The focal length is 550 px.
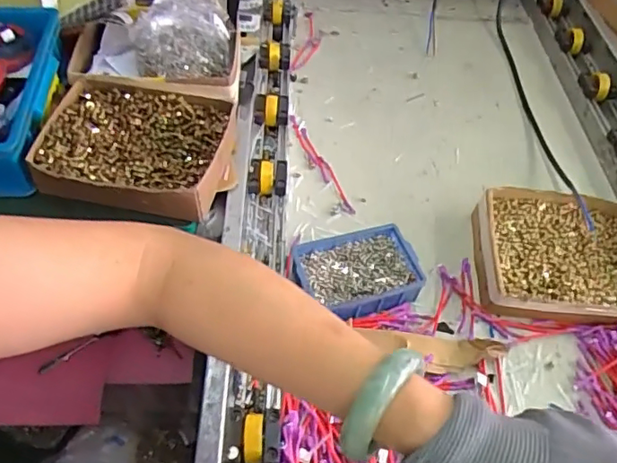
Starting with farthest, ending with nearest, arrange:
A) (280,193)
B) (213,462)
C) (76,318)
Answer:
(280,193) > (213,462) > (76,318)

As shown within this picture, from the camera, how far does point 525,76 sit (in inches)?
44.10

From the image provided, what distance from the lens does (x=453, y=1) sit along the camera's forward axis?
123.7 centimetres

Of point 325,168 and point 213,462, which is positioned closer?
point 213,462

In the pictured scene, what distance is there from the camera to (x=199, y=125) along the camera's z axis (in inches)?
28.44

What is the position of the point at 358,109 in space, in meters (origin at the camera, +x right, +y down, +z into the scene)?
(0.087, -0.212, 0.966)

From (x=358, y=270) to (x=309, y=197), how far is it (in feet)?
0.535

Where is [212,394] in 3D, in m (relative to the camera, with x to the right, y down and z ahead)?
(-0.092, 0.158, 0.536)

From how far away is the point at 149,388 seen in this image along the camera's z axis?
3.837 ft

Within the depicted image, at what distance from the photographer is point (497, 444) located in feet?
0.897

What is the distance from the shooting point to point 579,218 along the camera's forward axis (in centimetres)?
77.2

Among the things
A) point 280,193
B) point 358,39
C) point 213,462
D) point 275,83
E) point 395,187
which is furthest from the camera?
point 358,39

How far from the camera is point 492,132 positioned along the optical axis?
3.052 ft

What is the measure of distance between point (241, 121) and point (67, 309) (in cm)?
54.0

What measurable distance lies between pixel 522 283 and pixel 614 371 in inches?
5.56

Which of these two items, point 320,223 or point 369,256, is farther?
point 320,223

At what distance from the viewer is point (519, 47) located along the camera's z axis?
3.789 feet

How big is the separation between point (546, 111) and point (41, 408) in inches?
40.73

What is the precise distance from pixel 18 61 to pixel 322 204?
0.457 m

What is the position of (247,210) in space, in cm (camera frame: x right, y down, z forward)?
(-8.2, -2.8, 74.8)

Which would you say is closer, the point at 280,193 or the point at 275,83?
the point at 280,193

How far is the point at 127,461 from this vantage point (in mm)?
1178

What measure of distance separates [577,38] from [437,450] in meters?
1.001
